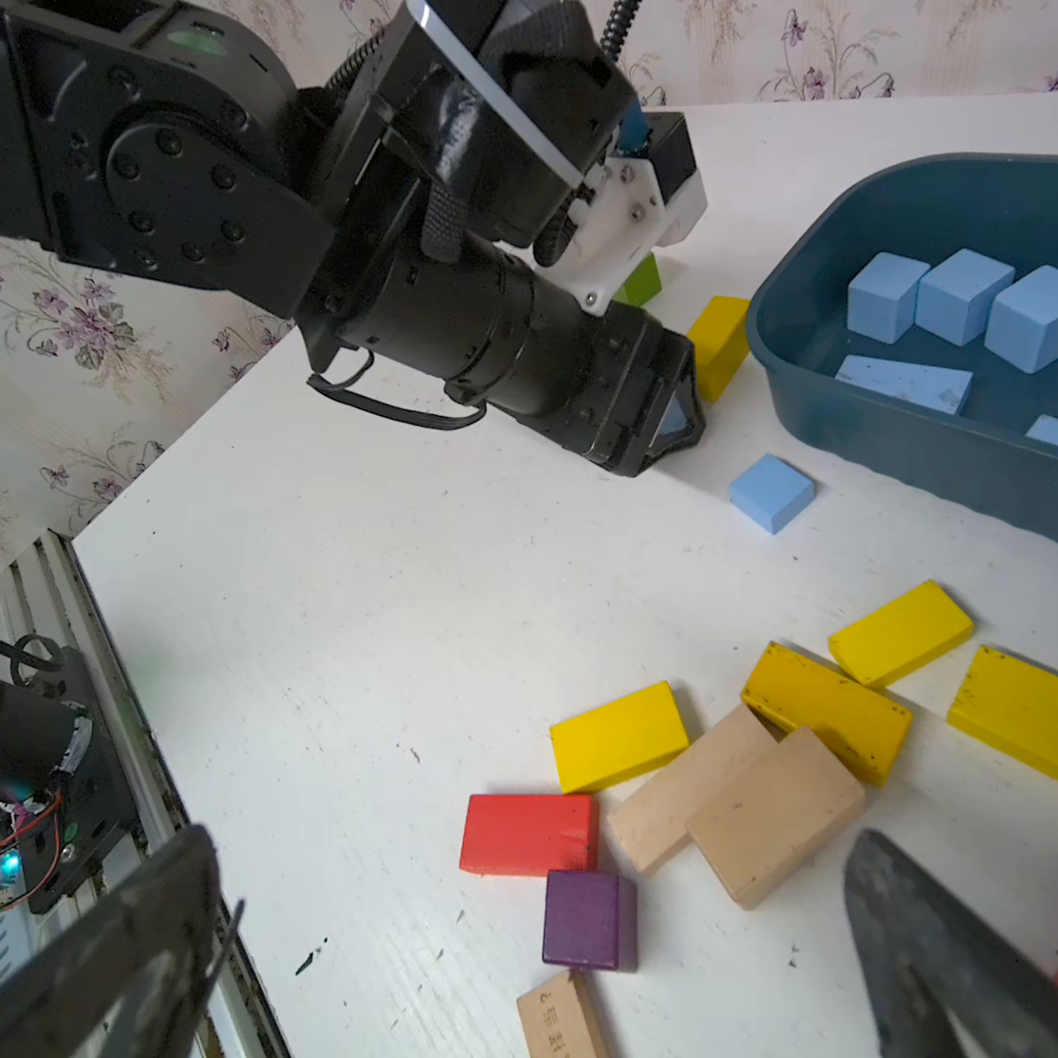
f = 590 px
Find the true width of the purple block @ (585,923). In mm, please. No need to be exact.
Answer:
Approx. 35mm
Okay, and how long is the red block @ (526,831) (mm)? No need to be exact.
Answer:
Approx. 61mm
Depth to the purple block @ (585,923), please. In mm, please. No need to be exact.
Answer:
Approx. 224mm
